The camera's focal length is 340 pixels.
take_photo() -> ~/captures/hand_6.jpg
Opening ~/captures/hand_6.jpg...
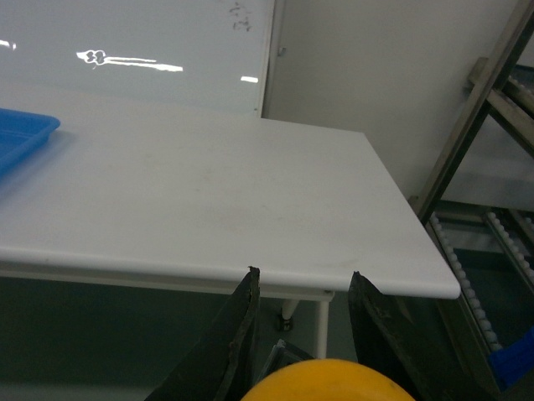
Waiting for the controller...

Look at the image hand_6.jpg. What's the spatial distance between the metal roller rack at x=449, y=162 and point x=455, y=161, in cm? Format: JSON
{"result_cm": 1.7}
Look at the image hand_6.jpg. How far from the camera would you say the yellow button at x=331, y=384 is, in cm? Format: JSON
{"result_cm": 5.9}
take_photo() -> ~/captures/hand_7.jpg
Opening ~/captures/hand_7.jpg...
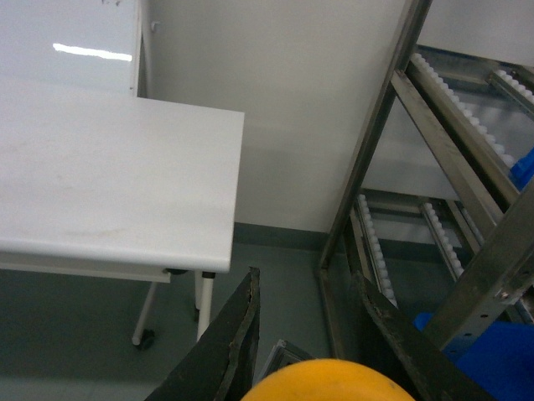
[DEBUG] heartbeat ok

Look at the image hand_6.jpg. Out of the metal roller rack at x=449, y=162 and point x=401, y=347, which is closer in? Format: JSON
{"result": "point x=401, y=347"}
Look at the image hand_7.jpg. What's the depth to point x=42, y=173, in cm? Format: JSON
{"result_cm": 49.2}
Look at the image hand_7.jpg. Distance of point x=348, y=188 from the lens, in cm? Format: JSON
{"result_cm": 111.1}
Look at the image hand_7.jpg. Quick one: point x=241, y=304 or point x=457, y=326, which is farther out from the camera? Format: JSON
{"result": "point x=457, y=326"}
